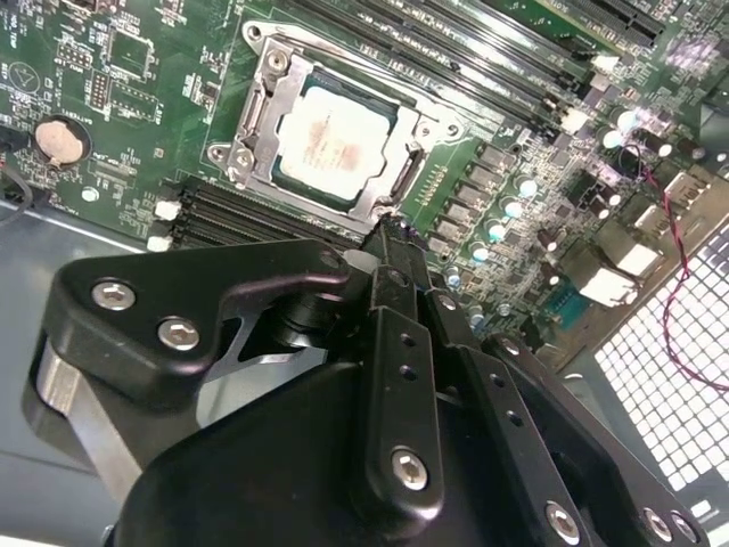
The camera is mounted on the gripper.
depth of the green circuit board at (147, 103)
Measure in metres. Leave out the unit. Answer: 0.198
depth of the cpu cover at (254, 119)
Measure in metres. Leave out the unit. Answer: 0.197
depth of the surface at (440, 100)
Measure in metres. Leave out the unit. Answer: 0.197
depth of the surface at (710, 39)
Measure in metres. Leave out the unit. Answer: 0.185
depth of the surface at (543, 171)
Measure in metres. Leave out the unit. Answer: 0.217
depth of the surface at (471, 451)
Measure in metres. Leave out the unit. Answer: 0.080
